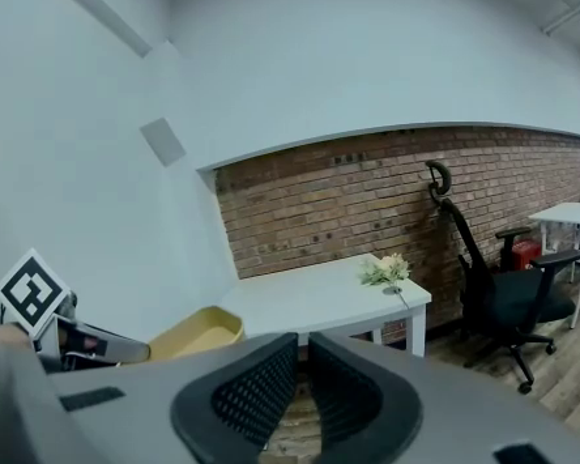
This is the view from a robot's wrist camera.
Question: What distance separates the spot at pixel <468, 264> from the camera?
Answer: 32.3in

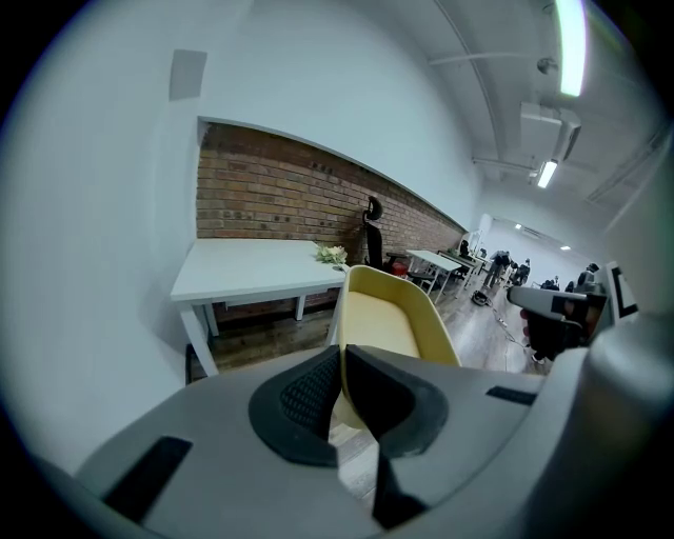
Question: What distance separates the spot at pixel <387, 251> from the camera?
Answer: 75.5in

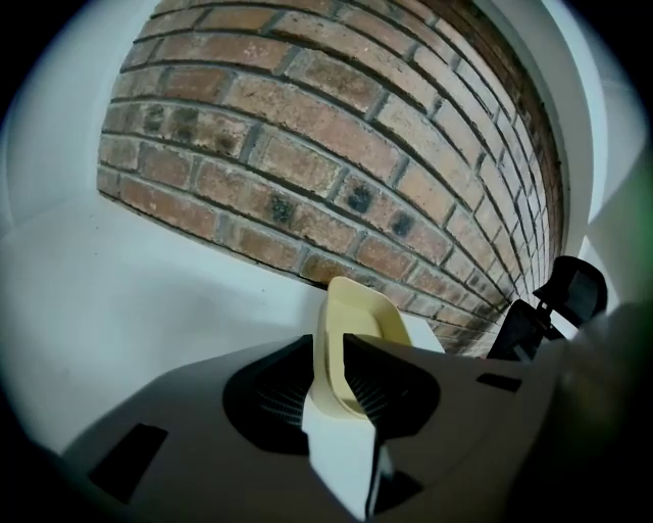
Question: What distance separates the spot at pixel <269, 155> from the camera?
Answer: 6.0in

